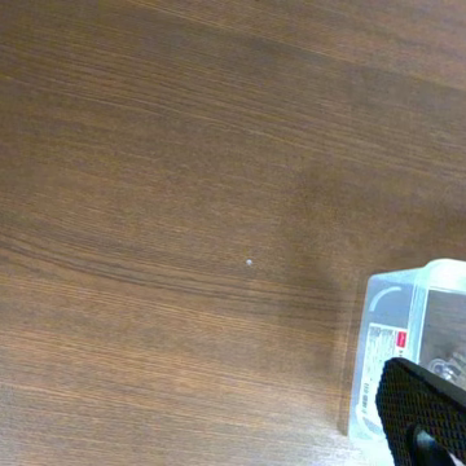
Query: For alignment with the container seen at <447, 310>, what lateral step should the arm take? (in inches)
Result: right 10.4
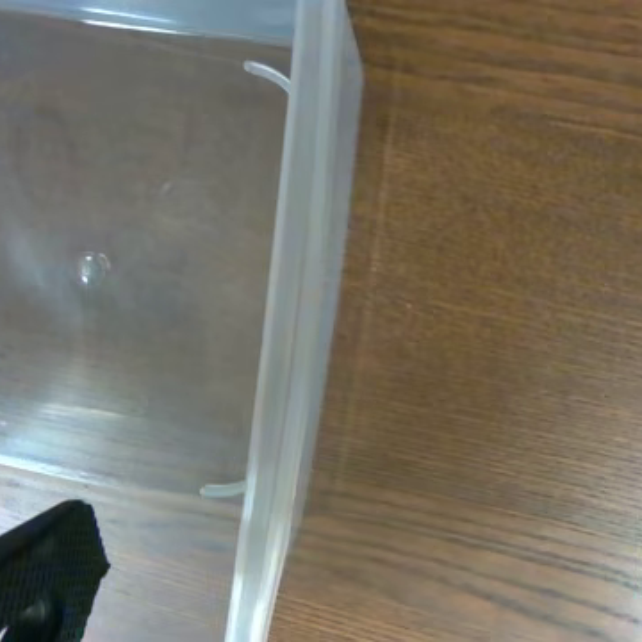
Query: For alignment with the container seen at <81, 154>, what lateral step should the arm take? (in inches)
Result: left 4.0
